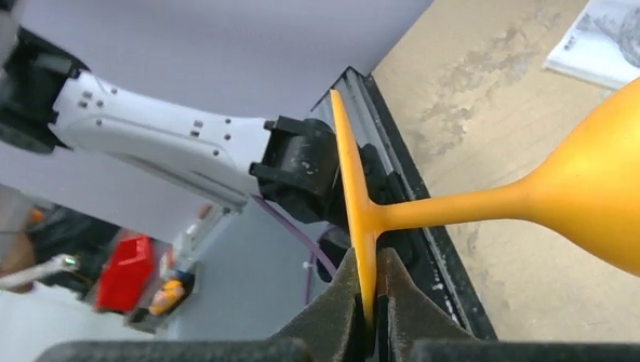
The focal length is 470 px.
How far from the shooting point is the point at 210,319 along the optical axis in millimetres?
756

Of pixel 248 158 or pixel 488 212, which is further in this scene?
pixel 248 158

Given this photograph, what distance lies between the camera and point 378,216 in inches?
5.05

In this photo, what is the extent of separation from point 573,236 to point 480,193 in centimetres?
2.9

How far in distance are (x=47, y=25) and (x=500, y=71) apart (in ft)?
1.821

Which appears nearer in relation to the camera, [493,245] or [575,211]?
[575,211]

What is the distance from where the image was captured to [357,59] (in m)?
0.730

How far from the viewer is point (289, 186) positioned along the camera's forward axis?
1.412ft

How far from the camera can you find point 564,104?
0.388m

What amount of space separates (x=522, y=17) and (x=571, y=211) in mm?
424

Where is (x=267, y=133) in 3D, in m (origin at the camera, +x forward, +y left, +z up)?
(0.450, 0.047, 0.043)

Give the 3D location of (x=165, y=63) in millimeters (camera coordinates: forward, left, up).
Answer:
(691, 211, 162)

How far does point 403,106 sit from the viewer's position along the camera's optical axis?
0.587 meters

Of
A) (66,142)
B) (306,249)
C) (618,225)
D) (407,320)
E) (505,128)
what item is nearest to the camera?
(407,320)

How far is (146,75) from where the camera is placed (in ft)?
2.297

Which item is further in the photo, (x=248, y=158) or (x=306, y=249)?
(x=306, y=249)

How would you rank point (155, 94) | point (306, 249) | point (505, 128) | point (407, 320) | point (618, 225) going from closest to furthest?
point (407, 320)
point (618, 225)
point (505, 128)
point (306, 249)
point (155, 94)

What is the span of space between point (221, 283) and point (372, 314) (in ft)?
2.349

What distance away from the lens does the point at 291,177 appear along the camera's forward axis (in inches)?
16.92

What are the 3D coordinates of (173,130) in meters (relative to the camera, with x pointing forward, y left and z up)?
(0.450, 0.131, 0.045)

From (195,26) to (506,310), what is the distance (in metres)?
0.539

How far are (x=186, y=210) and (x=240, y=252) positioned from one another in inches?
11.23

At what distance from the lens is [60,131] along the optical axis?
17.92 inches
